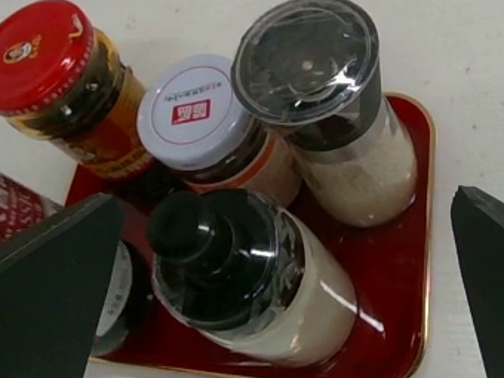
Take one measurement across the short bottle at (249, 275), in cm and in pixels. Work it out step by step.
Real size ≈ 5.6 cm
Edge pixels: (211, 338), (287, 214)
Size in pixels = √((287 − 211)² + (338 − 214)²) = 145 px
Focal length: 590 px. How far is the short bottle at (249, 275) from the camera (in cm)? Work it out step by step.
Distance from the camera = focal length × real size ÷ size in pixels = 590 × 5.6 ÷ 145 = 22.8 cm
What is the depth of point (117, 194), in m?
0.369
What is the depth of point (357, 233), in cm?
33.1
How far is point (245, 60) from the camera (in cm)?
24.3
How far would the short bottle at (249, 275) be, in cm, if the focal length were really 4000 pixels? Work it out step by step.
Distance from the camera = focal length × real size ÷ size in pixels = 4000 × 5.6 ÷ 145 = 154.5 cm
